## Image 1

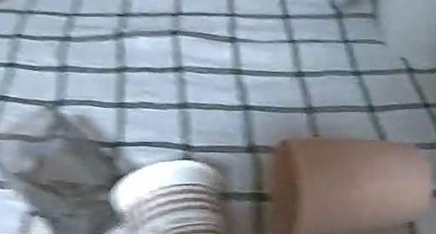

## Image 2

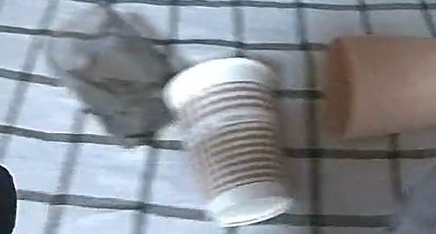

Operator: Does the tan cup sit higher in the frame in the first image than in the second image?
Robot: No.
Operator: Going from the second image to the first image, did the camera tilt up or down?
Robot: Up.
